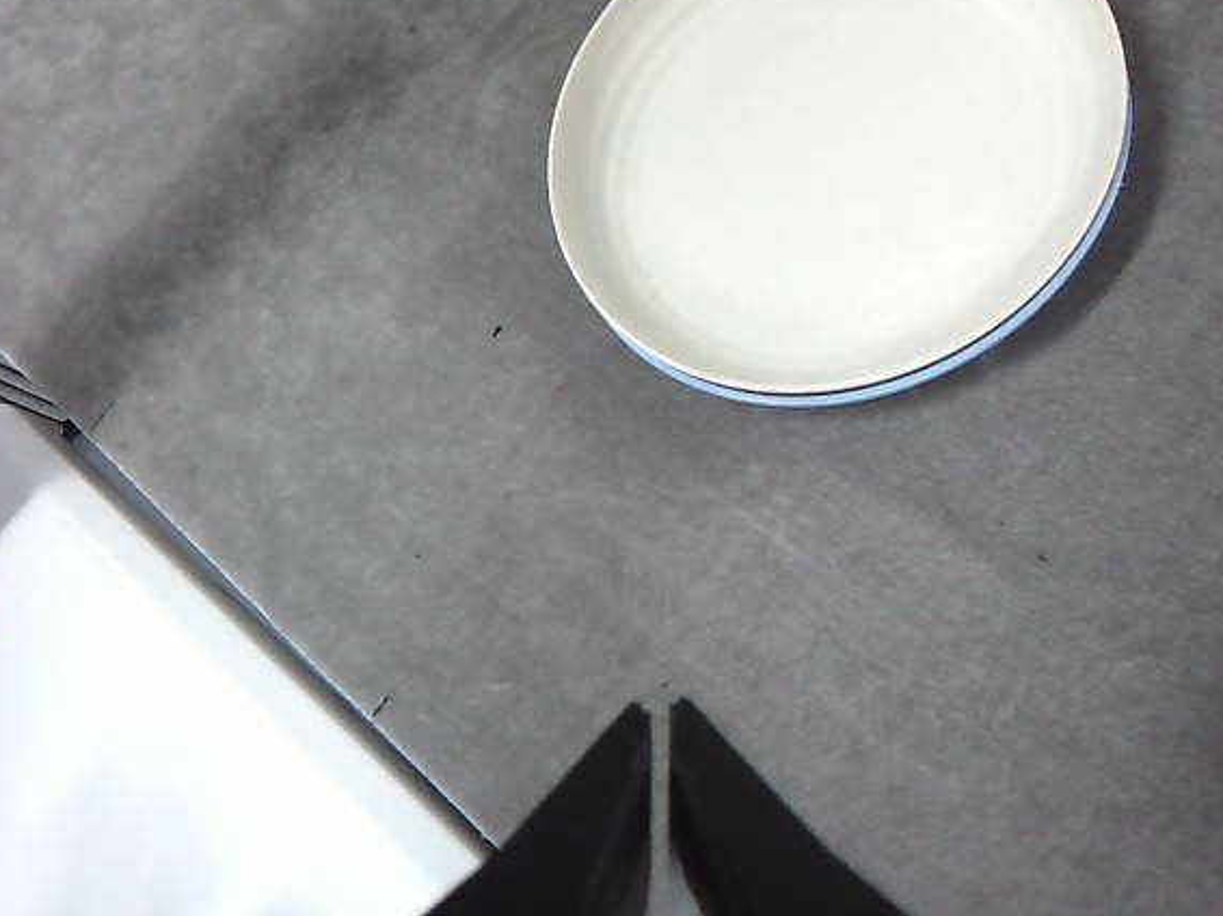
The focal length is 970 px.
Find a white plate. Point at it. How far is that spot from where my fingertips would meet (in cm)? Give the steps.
Where the fingertips would meet: at (662, 734), depth ≈ 12.3 cm
White plate: at (817, 184), depth ≈ 36.9 cm
Ahead = object depth - fingertip depth = 36.9 - 12.3 = 24.6 cm
Right of the fingertips ≈ 6.1 cm
Down from the fingertips ≈ -14.9 cm
Total distance = √(ahead² + right² + down²) = √(24.6² + 6.1² + (-14.9)²) = 29.4 cm
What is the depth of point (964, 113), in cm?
35.6
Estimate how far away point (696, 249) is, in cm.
37.7
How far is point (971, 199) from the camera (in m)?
0.344
